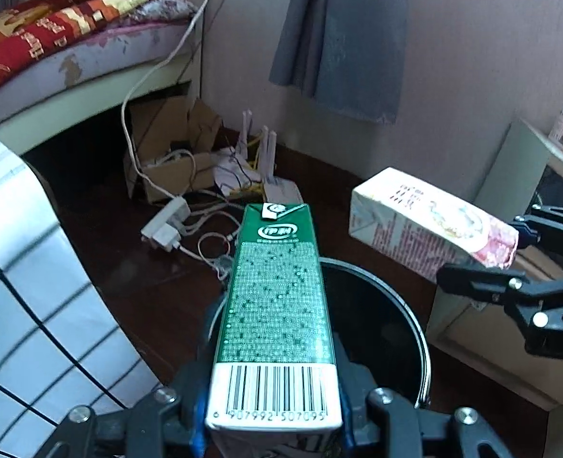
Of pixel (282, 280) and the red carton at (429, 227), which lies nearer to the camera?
pixel (282, 280)
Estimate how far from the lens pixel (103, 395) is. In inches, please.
about 5.8 in
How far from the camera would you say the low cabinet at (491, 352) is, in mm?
about 445 mm
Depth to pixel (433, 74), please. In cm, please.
about 56.4 cm
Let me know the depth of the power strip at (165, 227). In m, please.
about 0.620 m
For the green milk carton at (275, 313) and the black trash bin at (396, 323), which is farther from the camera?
the black trash bin
